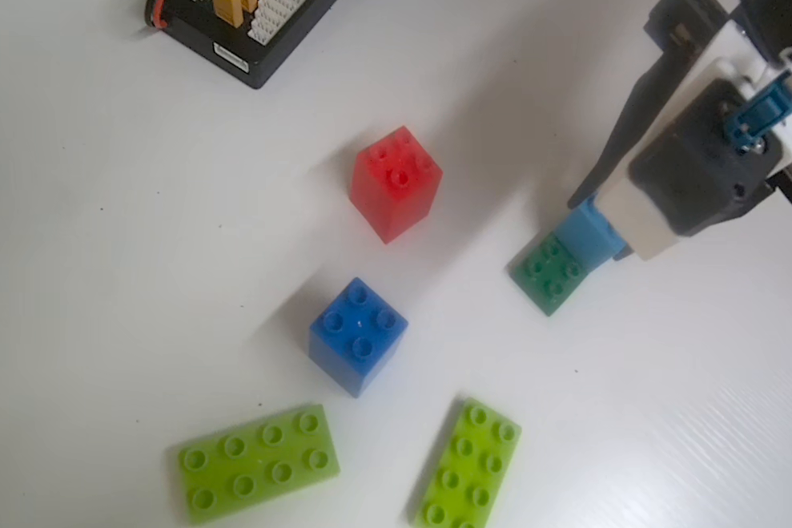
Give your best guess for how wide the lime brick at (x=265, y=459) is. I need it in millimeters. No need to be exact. Close to 32 millimeters.
